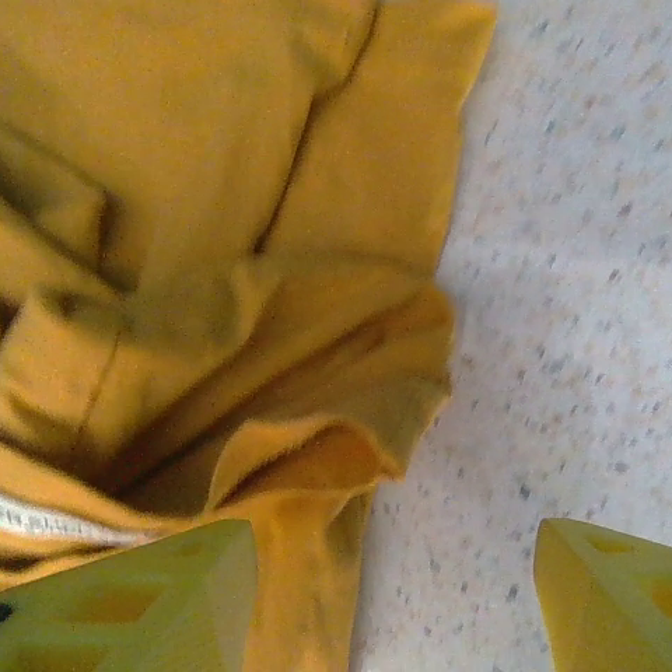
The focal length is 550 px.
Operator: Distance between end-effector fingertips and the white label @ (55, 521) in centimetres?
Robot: 8.6 centimetres
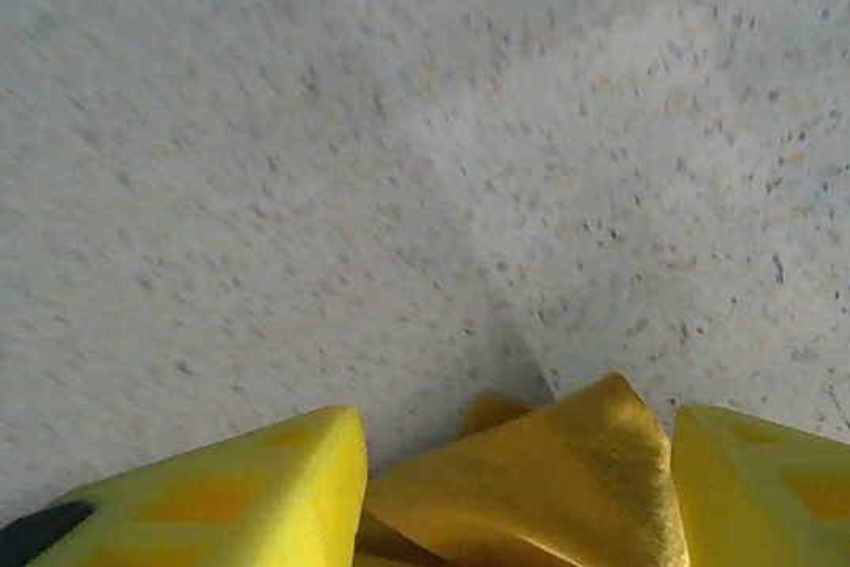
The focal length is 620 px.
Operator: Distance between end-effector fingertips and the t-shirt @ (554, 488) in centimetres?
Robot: 6.0 centimetres
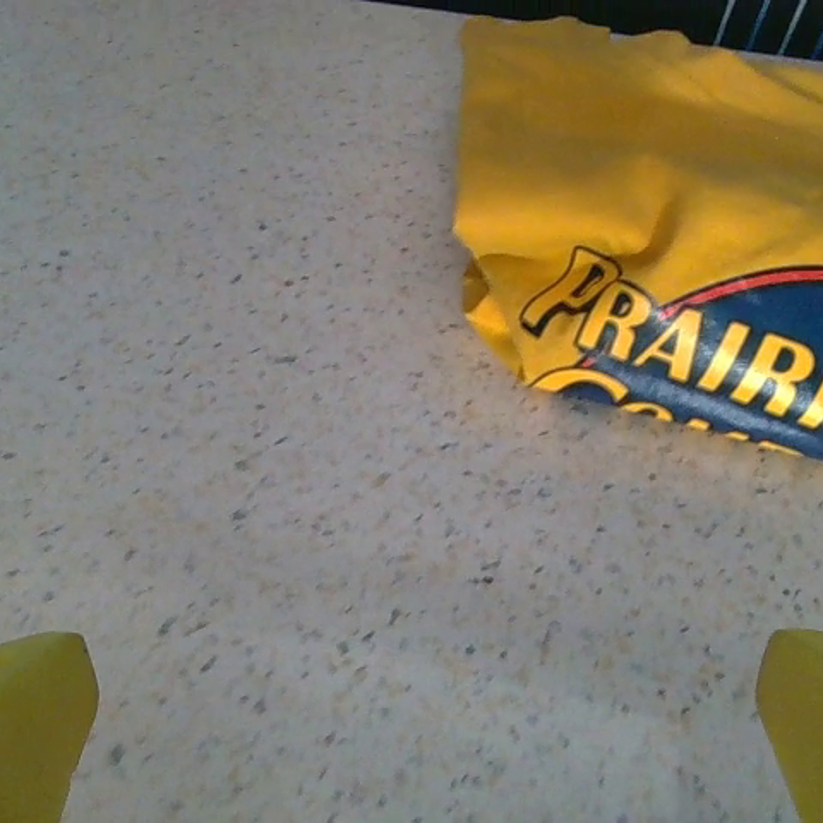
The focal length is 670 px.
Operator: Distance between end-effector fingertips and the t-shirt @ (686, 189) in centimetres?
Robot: 16.7 centimetres
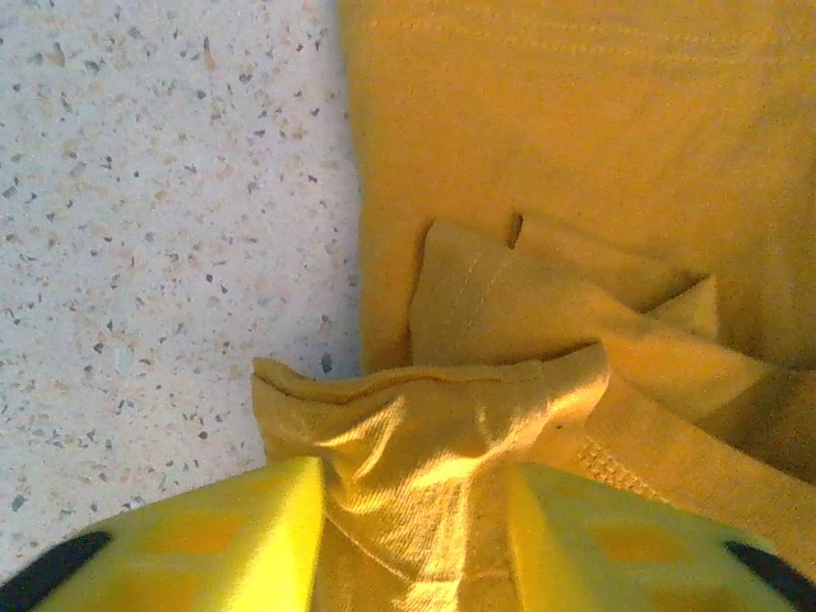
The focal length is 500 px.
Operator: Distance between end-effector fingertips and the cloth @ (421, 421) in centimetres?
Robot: 2.1 centimetres
